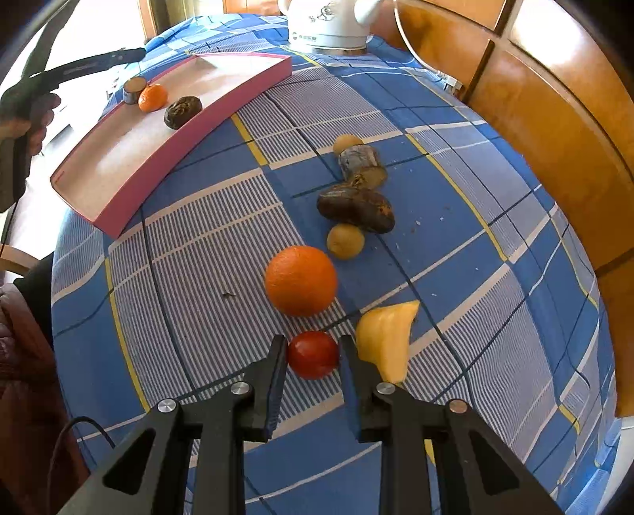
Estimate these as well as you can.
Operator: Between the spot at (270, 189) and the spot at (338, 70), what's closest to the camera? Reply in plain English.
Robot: For the spot at (270, 189) versus the spot at (338, 70), closer to the camera is the spot at (270, 189).
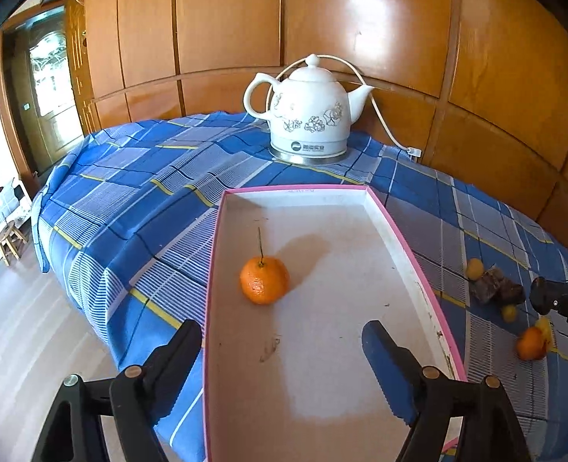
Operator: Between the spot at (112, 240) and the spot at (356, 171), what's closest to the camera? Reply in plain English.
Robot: For the spot at (112, 240) versus the spot at (356, 171), closer to the camera is the spot at (112, 240).
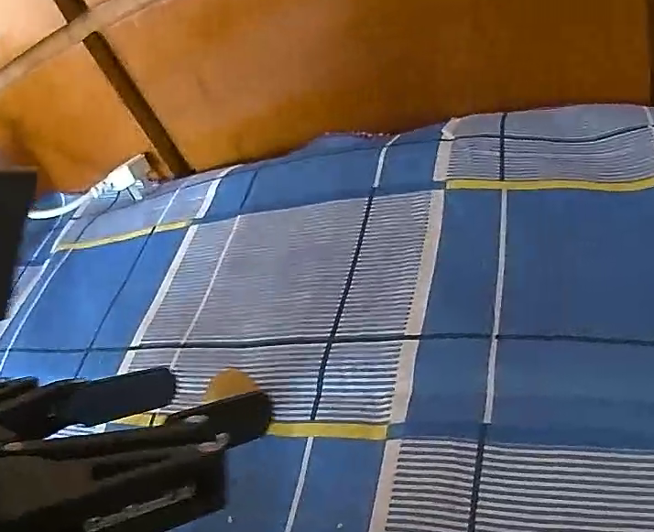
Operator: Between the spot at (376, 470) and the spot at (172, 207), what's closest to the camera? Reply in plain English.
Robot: For the spot at (376, 470) versus the spot at (172, 207), closer to the camera is the spot at (376, 470).
